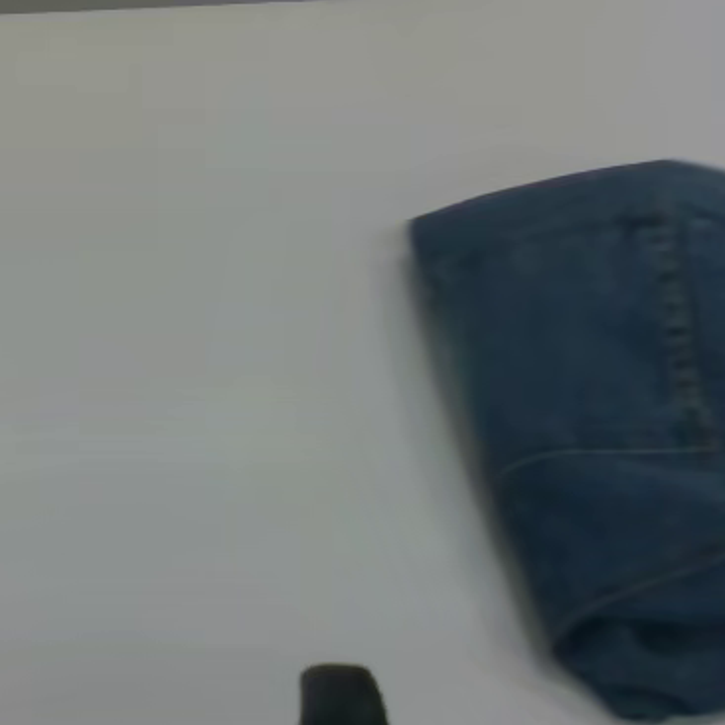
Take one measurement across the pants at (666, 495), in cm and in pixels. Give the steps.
Physical size ≈ 25.8 cm
Opposite edges: (612, 169), (703, 714)
Apparent size = √((703 − 612)² + (714 − 169)²) = 553 px
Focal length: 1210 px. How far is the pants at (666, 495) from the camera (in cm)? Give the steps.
Distance = focal length × physical size ÷ apparent size = 1210 × 25.8 ÷ 553 = 56.5 cm
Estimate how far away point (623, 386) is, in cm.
53.9
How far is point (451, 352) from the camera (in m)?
0.57
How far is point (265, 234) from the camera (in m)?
0.65
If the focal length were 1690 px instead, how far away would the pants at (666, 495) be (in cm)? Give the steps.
Distance = focal length × physical size ÷ apparent size = 1690 × 25.8 ÷ 553 = 78.8 cm
